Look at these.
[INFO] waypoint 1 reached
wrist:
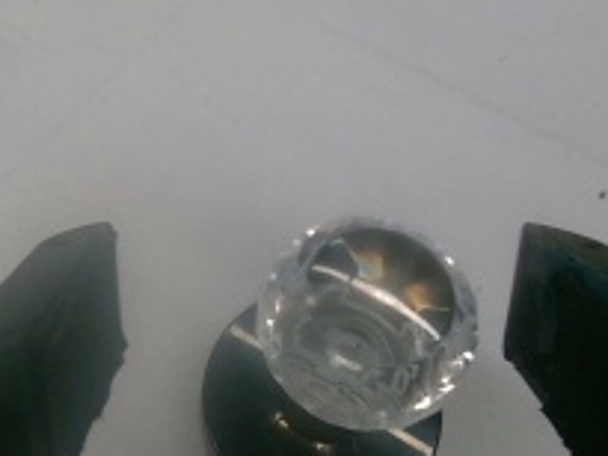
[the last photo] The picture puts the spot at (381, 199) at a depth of 0.20 m.
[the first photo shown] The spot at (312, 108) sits 0.21 m from the camera.
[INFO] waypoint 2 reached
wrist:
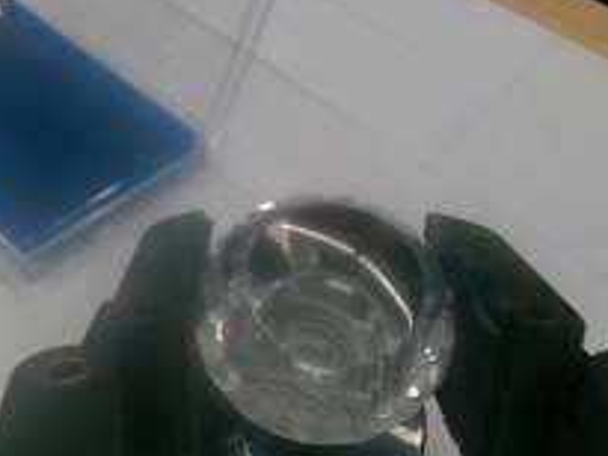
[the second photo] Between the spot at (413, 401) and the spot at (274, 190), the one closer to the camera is the spot at (413, 401).
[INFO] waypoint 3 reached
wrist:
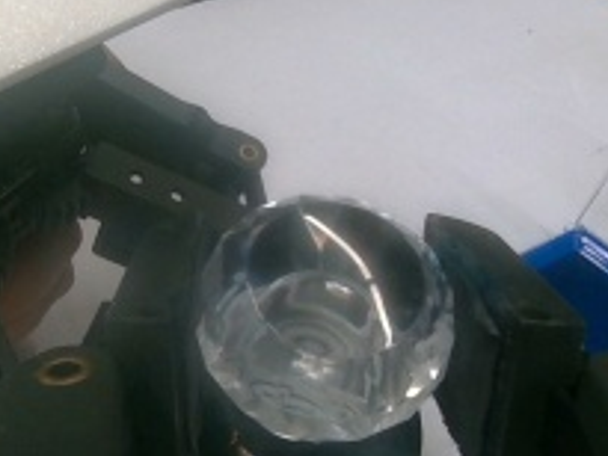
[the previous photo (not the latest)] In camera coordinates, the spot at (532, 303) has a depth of 0.08 m.
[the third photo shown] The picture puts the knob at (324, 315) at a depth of 0.09 m.
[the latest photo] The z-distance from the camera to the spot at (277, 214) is 0.09 m.
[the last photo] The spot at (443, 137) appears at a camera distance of 0.34 m.
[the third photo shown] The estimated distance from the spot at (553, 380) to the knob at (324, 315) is 0.03 m.
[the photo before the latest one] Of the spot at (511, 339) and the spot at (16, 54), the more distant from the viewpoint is the spot at (16, 54).
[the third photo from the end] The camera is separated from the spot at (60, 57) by 0.21 m.
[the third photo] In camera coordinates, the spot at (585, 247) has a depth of 0.25 m.
